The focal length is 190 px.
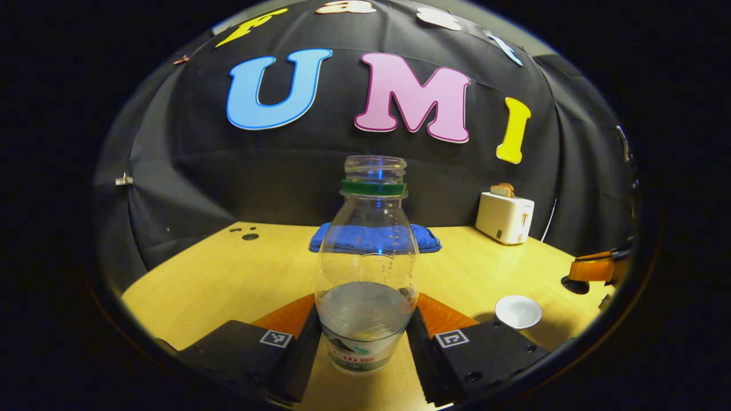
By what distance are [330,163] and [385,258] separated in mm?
432

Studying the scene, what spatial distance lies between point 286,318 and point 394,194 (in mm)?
105

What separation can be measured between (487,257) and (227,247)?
0.673 m

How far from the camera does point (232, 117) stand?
0.340 metres

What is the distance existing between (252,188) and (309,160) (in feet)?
0.661

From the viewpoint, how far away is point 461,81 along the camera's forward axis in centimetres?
38.7

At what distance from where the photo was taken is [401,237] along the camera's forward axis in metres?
0.091

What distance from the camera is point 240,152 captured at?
1.324 ft

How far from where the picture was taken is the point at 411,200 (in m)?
0.559

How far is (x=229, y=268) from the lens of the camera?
27.5cm

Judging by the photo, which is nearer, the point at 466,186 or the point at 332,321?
the point at 332,321

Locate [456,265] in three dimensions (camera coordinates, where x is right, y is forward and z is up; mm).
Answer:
(199, 373, -145)

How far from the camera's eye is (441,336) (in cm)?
6.4

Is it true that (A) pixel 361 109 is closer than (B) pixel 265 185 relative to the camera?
Yes

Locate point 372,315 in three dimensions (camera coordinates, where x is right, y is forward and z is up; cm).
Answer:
(0.2, 8.6, -6.6)

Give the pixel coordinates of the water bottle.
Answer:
[365, 268]

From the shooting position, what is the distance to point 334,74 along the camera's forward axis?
0.349 m

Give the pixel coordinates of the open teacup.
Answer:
(517, 311)

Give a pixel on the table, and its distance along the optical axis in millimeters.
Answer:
[228, 274], 255 millimeters

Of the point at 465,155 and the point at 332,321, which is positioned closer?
the point at 332,321
